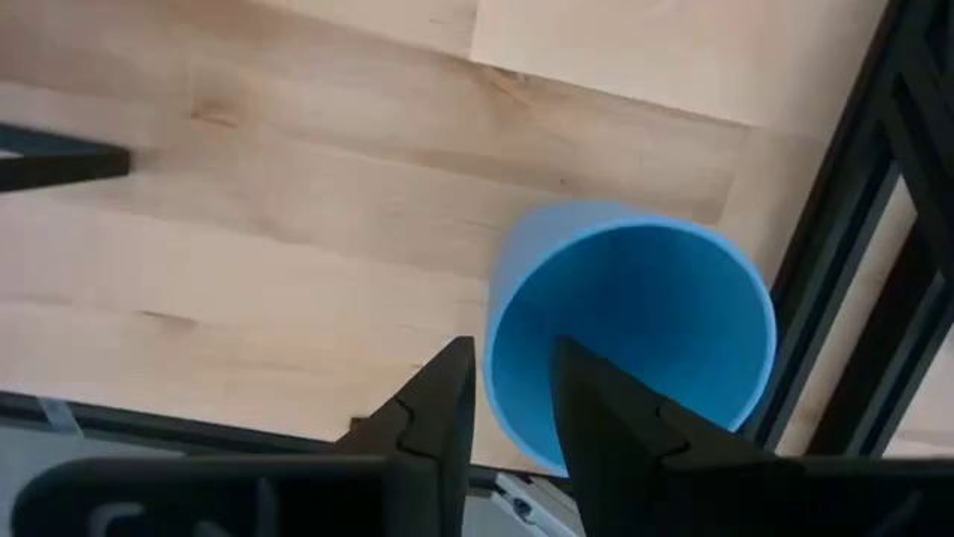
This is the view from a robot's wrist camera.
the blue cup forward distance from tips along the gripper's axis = 113 millimeters.
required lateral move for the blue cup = Right.
